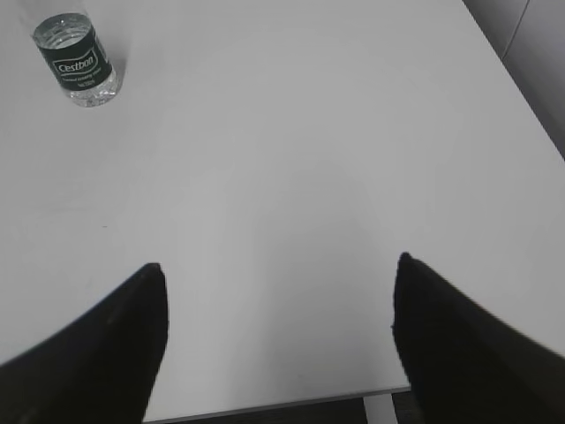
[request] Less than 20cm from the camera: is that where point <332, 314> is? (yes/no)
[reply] No
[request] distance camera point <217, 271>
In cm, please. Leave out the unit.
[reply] 37.1
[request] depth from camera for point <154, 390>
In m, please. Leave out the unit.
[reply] 0.321
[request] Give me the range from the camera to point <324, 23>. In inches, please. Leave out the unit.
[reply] 21.9
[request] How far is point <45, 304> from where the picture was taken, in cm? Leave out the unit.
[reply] 36.2
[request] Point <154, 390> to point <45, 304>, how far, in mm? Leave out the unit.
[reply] 123
